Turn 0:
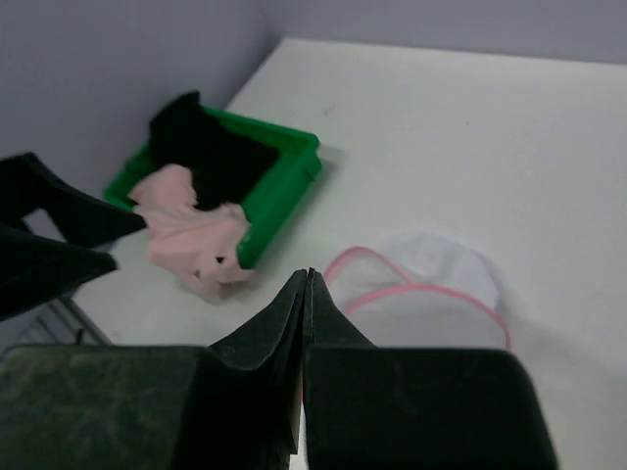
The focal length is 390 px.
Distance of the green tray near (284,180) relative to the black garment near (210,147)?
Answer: 0.236m
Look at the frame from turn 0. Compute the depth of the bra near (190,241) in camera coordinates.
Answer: 0.544m
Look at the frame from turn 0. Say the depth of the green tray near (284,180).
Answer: 0.553m
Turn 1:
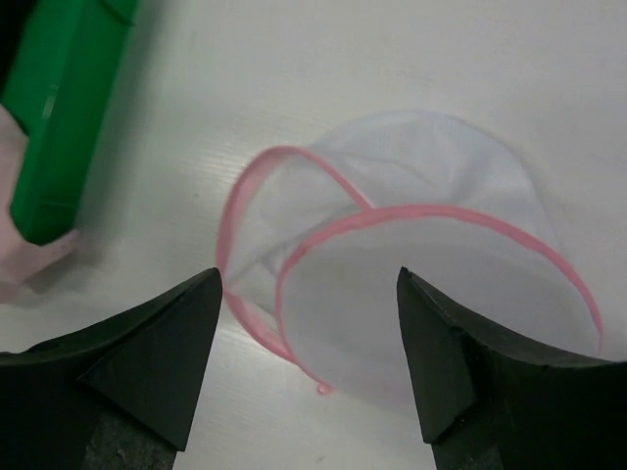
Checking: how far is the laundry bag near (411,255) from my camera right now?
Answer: 0.264m
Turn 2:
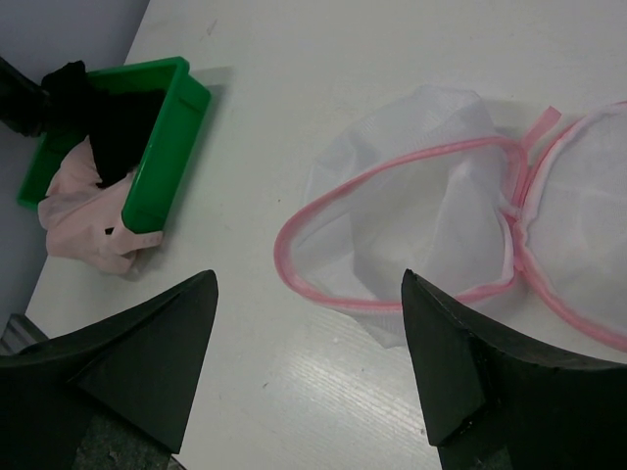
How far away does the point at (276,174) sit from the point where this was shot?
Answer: 0.415m
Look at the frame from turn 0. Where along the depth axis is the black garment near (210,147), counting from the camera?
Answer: 0.713m
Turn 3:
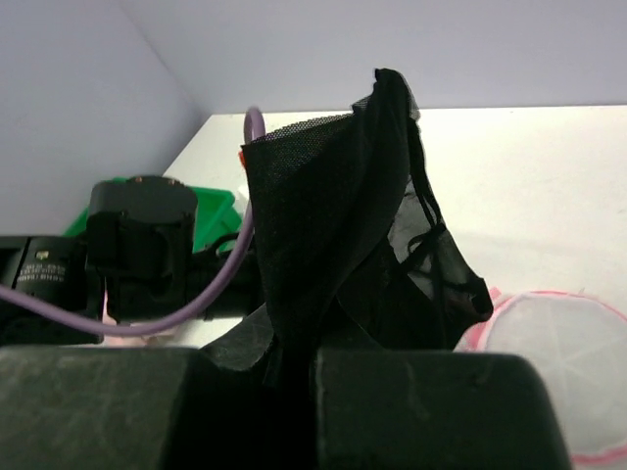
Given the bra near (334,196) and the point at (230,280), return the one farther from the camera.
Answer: the point at (230,280)
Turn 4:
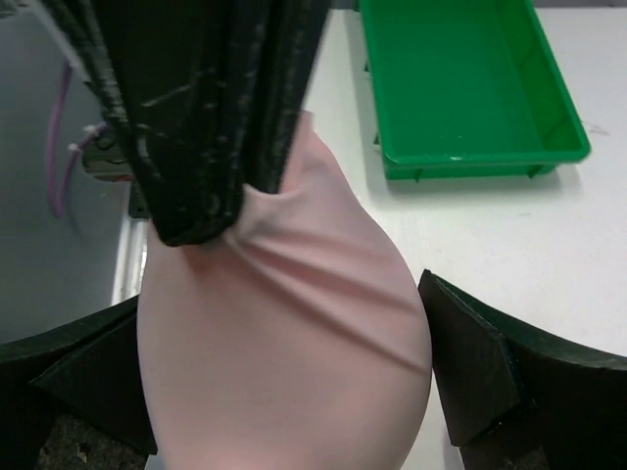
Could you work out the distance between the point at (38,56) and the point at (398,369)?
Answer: 0.664m
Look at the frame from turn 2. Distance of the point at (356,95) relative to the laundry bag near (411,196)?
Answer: 0.131m
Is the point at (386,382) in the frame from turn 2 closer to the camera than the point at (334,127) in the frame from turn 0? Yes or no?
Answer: yes
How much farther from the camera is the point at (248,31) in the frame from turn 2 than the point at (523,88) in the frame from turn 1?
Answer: 0.259m
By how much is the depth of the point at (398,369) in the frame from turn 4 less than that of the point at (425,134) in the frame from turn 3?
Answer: 0.519m
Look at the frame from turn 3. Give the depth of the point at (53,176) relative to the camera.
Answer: 0.734m
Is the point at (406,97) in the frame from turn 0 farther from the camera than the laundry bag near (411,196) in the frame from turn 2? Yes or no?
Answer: yes
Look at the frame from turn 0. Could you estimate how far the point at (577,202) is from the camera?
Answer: 0.445m
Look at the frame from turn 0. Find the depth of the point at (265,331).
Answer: 0.087m
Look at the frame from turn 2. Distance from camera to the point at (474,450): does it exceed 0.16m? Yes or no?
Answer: no
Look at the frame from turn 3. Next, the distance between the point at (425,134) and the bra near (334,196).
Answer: 0.580m
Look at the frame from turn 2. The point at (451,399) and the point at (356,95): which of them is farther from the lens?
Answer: the point at (356,95)
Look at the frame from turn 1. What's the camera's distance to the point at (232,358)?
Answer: 0.282m
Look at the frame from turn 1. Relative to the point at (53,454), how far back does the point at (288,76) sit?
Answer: 0.226m
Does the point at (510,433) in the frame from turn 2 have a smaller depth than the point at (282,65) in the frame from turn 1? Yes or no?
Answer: yes
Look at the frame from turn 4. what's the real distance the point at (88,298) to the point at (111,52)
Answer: 0.443m
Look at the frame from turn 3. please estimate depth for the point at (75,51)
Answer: 0.737m
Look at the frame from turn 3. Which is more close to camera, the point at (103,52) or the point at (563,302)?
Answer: the point at (563,302)
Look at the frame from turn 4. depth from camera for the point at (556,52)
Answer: 0.587m
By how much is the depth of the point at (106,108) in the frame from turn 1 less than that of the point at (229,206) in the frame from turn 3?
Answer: 0.318m
